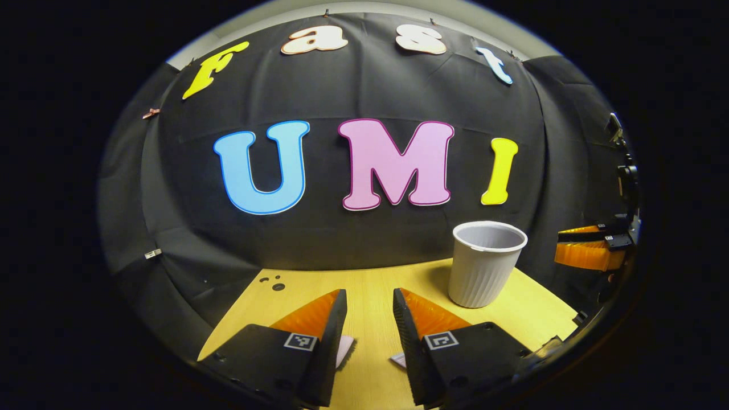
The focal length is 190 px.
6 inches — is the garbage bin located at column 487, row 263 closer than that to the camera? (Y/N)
N.

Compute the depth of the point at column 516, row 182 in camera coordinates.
Around 21.5 inches.

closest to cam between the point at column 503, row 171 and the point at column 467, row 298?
Pretty sure it's the point at column 467, row 298.

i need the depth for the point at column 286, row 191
It's about 20.0 inches away.

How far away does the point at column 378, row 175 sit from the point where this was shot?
The point at column 378, row 175 sits about 20.2 inches away.

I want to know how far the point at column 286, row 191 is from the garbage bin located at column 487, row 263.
Around 23.5 inches, point to point.

